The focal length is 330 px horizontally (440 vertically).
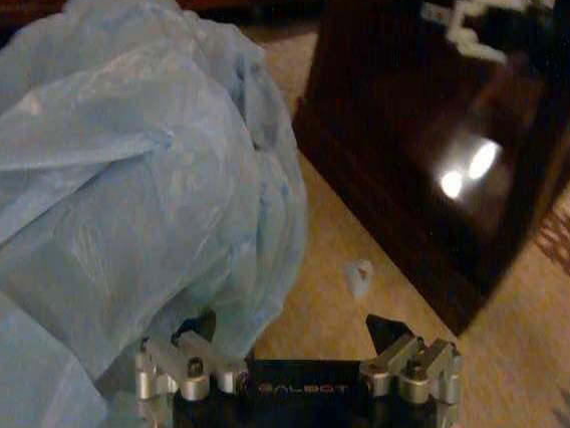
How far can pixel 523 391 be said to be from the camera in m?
0.49

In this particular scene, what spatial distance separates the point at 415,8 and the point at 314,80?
20.5 cm

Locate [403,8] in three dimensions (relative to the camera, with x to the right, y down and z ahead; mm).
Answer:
(186, -242, 514)

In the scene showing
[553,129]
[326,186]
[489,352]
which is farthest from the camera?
[326,186]

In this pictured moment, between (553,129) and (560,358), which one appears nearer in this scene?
(553,129)

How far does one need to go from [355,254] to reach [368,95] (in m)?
0.21

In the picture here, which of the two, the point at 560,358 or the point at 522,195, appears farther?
the point at 560,358

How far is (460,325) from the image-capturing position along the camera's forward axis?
0.52 meters

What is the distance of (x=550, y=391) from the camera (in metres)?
0.51

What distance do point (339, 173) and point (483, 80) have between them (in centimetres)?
25.7

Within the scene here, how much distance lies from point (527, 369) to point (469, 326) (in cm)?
11.2

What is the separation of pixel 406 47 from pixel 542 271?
0.46 m

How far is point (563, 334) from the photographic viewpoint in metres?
0.59

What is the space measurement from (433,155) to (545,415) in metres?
0.33

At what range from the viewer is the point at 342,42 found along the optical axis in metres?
0.59

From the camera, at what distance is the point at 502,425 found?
453mm

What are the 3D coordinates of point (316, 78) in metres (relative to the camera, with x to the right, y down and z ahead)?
(0.062, -0.199, 0.641)

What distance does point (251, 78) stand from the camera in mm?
277

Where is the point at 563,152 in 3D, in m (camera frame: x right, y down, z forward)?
(0.343, -0.057, 0.408)

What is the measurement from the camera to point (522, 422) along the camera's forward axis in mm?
464

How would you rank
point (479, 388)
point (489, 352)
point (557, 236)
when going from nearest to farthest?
1. point (479, 388)
2. point (489, 352)
3. point (557, 236)

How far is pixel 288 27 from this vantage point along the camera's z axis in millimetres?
1036

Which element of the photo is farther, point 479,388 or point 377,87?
point 377,87
